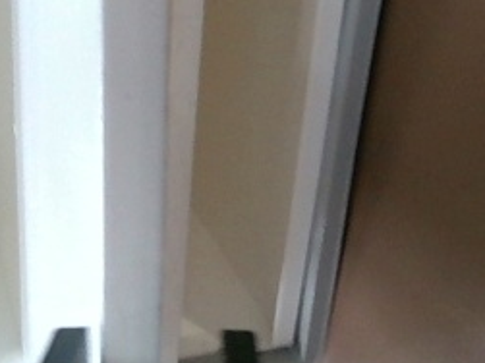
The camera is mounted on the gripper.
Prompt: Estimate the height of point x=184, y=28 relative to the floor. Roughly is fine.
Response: 9 cm.

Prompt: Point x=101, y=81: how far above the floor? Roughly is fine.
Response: 16 cm.

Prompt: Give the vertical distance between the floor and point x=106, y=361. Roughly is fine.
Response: 16 cm.

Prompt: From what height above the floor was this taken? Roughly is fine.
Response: 19 cm.

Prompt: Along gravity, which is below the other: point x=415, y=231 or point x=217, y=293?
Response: Point x=415, y=231.

